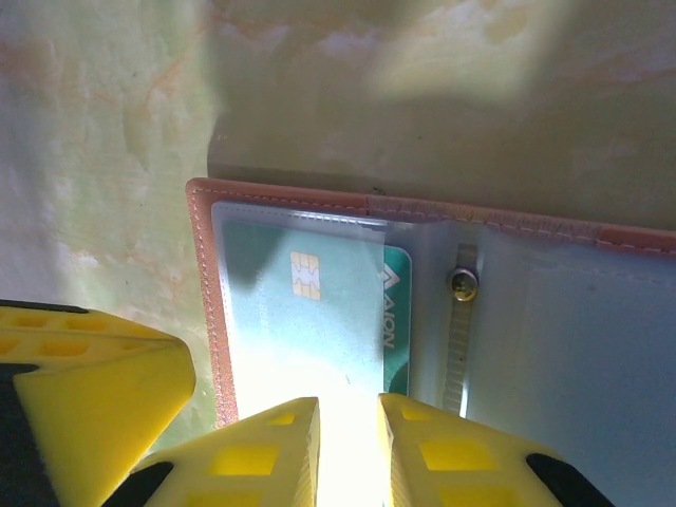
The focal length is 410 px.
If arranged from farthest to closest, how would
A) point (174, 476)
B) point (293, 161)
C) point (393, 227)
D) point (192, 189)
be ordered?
point (192, 189) > point (293, 161) > point (393, 227) > point (174, 476)

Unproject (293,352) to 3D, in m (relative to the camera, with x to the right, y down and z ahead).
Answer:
(-0.012, 0.026, 0.107)

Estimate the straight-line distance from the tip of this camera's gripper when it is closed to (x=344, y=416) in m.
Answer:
0.014

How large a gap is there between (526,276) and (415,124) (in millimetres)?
36

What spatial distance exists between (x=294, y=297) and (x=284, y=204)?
0.074ft

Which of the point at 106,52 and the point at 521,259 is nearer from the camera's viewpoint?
the point at 521,259

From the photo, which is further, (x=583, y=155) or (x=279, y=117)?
(x=279, y=117)

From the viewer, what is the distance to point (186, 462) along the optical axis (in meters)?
0.064

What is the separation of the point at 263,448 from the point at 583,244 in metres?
0.065

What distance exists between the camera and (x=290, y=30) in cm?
9.0

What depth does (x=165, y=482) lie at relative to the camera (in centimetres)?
5.9

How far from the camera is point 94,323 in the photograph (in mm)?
112

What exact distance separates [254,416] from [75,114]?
0.135m

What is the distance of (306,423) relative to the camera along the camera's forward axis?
77 millimetres

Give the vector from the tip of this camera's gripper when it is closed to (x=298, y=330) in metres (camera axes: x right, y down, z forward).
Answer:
(-0.012, -0.017, 0.010)

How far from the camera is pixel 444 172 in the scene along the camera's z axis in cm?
8.1

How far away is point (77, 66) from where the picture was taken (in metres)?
0.139

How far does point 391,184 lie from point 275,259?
3.3 cm

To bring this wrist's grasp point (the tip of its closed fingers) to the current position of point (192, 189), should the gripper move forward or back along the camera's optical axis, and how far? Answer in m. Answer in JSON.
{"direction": "forward", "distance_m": 0.029}

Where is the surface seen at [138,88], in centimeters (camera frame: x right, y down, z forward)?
(-6.2, -5.1, 12.5)

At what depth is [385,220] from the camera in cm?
8.1

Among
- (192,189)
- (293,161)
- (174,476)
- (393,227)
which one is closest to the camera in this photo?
(174,476)

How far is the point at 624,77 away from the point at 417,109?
34 mm

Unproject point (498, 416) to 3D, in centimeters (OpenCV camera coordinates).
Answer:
(3.3, 3.4, 8.6)

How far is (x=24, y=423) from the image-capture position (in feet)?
0.255

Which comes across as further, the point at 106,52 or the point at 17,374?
the point at 106,52

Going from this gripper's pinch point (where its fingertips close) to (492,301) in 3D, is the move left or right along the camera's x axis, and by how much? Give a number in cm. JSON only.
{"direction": "right", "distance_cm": 2.7}
